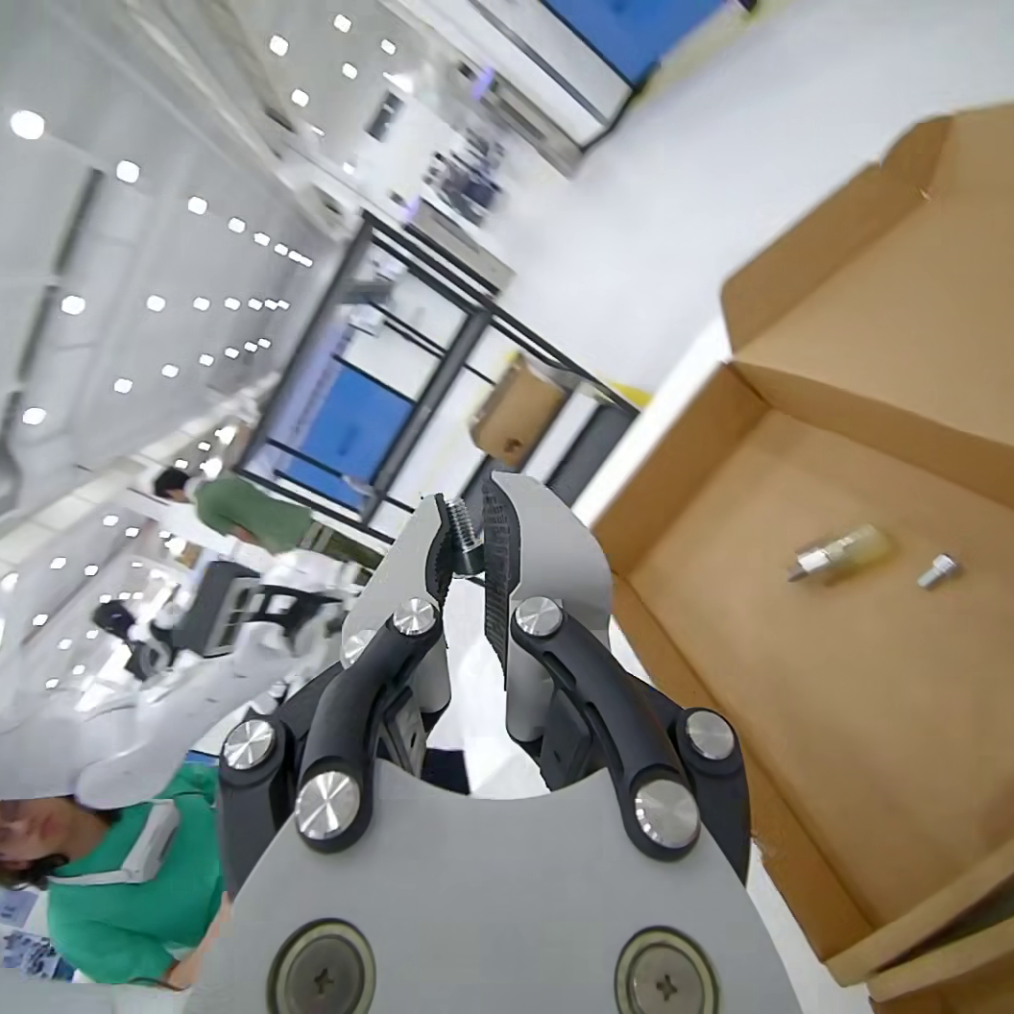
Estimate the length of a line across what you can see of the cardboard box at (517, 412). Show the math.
Real size ~ 26.2 cm
Endpoints: (489, 454), (542, 376)
Size in pixels = sqrt((542 - 489)**2 + (454 - 376)**2) = 94 px
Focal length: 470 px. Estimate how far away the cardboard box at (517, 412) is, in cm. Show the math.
Depth = focal length * real size / size in pixels = 470 * 26.2 / 94 = 131.0 cm
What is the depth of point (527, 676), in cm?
8.6
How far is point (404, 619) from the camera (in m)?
0.09
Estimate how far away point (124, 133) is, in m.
2.99
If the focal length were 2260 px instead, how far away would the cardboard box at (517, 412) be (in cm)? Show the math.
Depth = focal length * real size / size in pixels = 2260 * 26.2 / 94 = 629.9 cm
